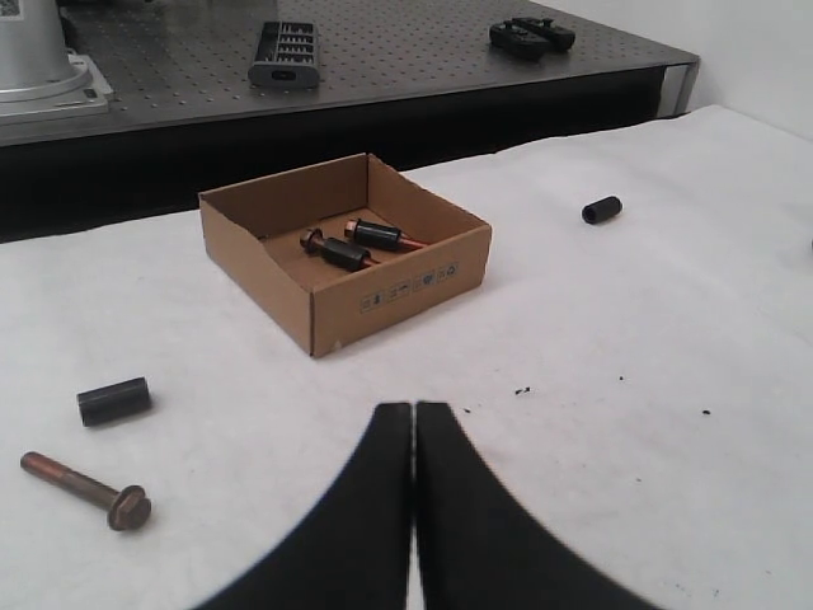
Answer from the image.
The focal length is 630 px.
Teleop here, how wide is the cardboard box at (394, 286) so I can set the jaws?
7.0 in
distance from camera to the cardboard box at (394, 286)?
15.7 in
